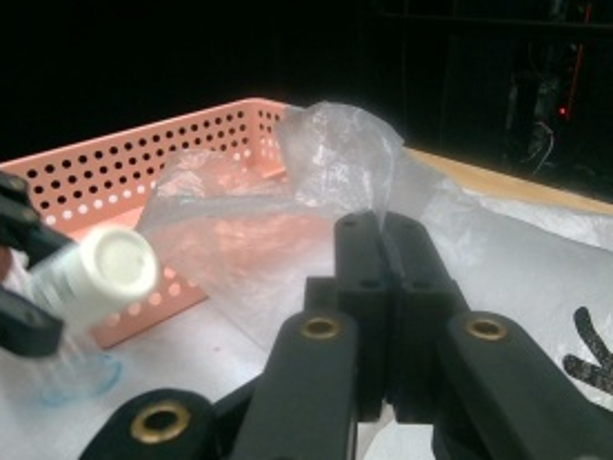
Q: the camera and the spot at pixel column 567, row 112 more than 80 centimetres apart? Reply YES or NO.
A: YES
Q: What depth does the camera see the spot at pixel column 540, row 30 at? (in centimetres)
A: Estimated at 101.6 centimetres.
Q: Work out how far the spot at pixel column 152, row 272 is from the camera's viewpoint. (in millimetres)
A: Around 190 millimetres.
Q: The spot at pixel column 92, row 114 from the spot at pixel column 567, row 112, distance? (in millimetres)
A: Around 1654 millimetres.
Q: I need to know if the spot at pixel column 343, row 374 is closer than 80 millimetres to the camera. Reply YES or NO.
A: YES
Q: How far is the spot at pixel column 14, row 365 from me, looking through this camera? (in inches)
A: Depth: 12.9 inches.
